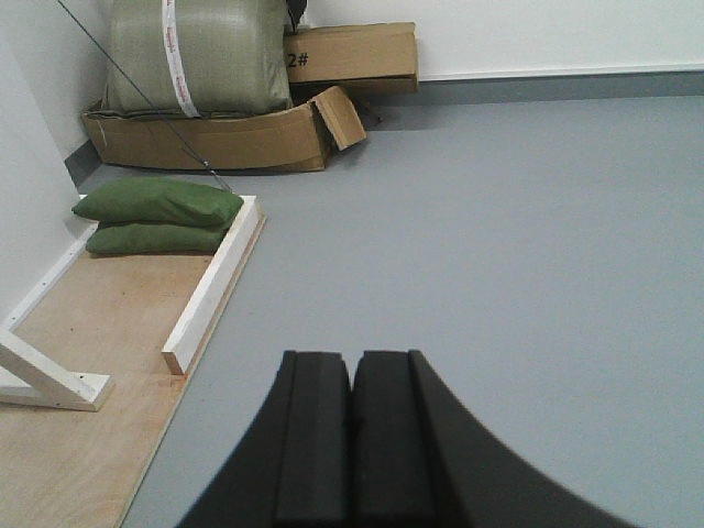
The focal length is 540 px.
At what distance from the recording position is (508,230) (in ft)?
5.369

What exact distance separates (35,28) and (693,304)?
2.206m

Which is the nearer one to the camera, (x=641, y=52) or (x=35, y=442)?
(x=35, y=442)

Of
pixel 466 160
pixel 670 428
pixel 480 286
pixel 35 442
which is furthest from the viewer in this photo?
pixel 466 160

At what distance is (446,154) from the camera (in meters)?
2.045

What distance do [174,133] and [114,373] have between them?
97.9 cm

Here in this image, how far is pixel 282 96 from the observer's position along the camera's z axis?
186.9 centimetres

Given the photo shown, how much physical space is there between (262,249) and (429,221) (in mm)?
530

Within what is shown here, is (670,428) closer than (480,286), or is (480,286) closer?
(670,428)

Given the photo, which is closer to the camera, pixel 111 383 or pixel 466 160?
pixel 111 383

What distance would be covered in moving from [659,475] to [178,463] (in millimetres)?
926

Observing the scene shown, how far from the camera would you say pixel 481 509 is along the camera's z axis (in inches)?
3.13

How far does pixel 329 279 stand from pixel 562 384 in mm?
660

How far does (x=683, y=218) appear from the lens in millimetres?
1593

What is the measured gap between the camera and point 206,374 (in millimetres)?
1305

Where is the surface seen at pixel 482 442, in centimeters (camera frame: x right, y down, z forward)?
(2.4, 3.6, 10.1)

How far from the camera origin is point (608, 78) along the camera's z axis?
7.280 feet

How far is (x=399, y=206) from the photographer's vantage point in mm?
1798

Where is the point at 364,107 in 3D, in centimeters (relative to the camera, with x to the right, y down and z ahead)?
(6.0, -60.1, 236.3)

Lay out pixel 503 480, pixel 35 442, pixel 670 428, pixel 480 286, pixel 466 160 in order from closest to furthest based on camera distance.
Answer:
1. pixel 503 480
2. pixel 670 428
3. pixel 35 442
4. pixel 480 286
5. pixel 466 160

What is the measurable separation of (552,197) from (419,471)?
1.775 m

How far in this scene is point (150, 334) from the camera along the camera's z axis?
4.628ft

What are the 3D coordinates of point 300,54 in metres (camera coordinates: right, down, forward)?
(-0.189, -0.727, 2.075)
